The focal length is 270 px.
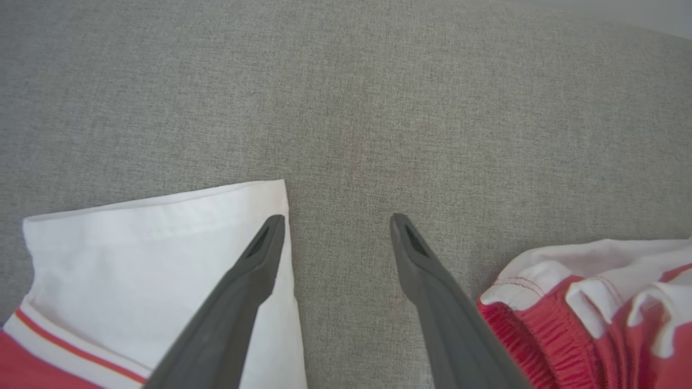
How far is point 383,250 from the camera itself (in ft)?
0.463

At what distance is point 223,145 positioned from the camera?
0.145 m

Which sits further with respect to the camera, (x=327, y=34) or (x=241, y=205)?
(x=327, y=34)

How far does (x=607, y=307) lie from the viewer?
4.07 inches

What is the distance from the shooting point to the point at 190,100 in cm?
14.7

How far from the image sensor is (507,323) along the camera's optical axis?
129mm

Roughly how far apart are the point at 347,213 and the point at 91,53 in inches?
7.06

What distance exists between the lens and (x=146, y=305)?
0.134 meters

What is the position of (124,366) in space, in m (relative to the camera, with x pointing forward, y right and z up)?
(0.126, -0.109, -0.085)

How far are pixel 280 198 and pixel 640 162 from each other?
0.223 meters

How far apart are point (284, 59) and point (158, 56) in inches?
2.92

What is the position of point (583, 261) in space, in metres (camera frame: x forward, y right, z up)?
(0.137, 0.126, -0.035)

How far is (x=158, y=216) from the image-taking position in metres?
0.137

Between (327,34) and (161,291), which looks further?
(327,34)

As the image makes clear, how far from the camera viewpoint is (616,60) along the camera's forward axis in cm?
17.3

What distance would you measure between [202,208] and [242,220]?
22 millimetres

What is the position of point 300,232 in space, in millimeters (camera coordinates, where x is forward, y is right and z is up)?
(141, -23, -20)

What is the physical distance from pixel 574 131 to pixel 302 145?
0.165 meters

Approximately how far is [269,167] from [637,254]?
209 mm

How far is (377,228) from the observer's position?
142mm
